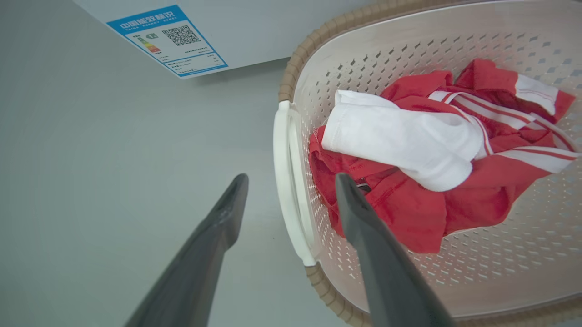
**Question:** Which of pixel (289, 208) and the blue label at (168, 38) is the camera farther from?
**Answer:** the blue label at (168, 38)

**Question:** Looking at this photo, what's the depth of pixel (390, 168)?
**Answer:** about 224 millimeters

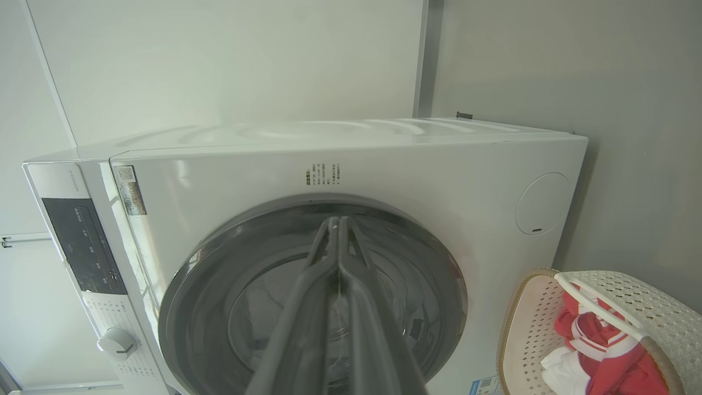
**Question:** Which of the pale wall at (219, 65) and pixel (431, 255) is the camera farther from?
**Answer:** the pale wall at (219, 65)

**Question:** Looking at this photo, what's the depth of pixel (266, 240)?
**Answer:** about 383 millimeters

